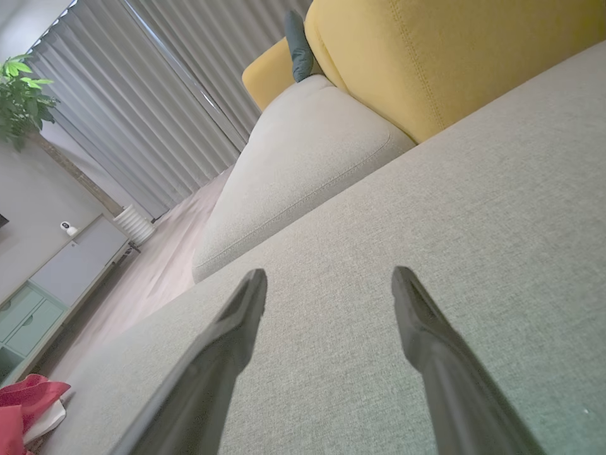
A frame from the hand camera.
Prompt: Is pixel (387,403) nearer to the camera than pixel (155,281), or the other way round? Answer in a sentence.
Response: Pixel (387,403) is the nearer one.

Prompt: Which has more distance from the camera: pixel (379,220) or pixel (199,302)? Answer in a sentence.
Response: Pixel (199,302) is more distant.

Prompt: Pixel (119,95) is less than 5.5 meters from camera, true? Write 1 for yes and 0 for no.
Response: 1

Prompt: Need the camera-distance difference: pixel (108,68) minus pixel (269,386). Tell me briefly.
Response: By about 3.213 meters.

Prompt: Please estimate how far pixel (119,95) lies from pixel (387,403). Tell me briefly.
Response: Around 4.217 meters.

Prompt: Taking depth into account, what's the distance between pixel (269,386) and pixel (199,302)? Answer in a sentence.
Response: I get 0.224 meters.

